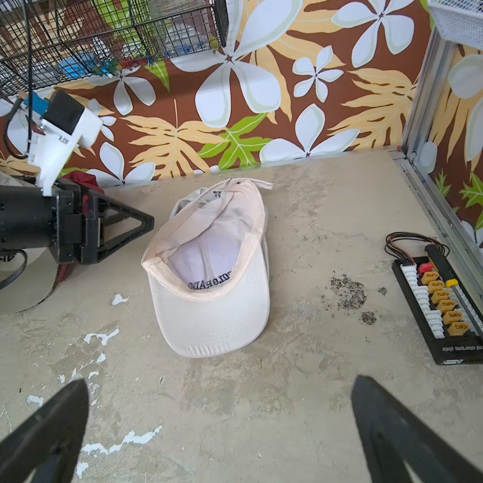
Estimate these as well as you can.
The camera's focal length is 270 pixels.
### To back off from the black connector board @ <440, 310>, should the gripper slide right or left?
left

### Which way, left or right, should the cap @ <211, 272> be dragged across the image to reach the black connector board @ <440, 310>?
right

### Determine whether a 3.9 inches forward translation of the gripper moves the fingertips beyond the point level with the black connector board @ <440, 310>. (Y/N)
N

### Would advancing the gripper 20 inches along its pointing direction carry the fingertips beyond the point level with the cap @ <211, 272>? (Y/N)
Y

